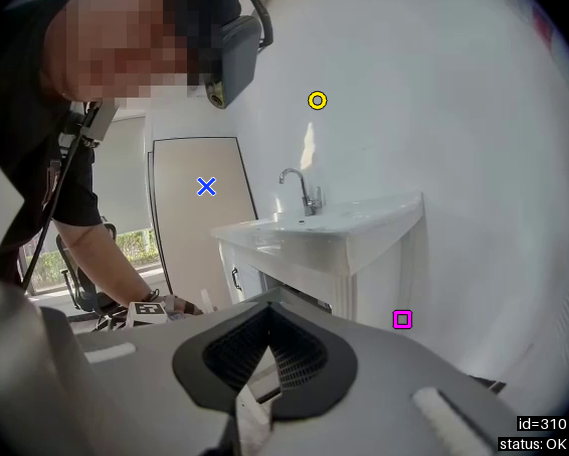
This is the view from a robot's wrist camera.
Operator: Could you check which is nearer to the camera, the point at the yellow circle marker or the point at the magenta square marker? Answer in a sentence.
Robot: That would be the point at the magenta square marker.
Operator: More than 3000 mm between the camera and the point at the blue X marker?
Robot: No
